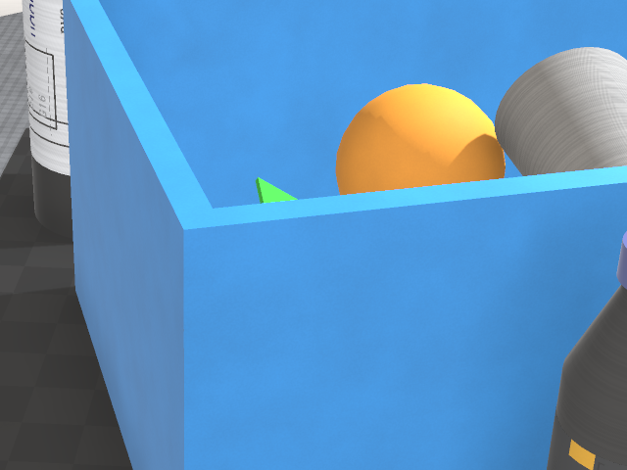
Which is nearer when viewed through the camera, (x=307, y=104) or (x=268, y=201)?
(x=268, y=201)

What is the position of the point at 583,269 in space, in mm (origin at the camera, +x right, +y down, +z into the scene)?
(97, 13, 489)

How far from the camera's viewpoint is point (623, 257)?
0.436m

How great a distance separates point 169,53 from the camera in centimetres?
66.8

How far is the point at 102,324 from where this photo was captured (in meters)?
0.639

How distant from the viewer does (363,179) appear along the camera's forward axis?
61.2 cm

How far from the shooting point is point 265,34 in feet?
2.229

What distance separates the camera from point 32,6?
0.726m

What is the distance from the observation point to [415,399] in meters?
0.493

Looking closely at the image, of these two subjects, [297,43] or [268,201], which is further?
[297,43]

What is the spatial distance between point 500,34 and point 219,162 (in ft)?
0.537

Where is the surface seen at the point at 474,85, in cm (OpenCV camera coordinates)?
(8.7, -8.0, 73.1)

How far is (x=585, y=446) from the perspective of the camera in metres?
0.452

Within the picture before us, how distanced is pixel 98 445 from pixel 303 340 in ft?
0.591

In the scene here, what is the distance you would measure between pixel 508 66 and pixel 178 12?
18.6 centimetres

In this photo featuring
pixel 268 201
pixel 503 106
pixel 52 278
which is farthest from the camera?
pixel 52 278

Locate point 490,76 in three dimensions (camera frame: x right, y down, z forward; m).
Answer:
(0.095, -0.085, 0.731)

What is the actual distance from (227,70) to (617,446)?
0.317 metres

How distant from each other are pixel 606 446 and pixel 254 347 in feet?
0.399

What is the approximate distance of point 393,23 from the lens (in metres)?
0.699

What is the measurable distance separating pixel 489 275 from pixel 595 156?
0.111 meters

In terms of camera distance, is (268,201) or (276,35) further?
(276,35)

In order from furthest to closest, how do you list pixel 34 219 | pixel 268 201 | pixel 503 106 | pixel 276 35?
1. pixel 34 219
2. pixel 276 35
3. pixel 503 106
4. pixel 268 201
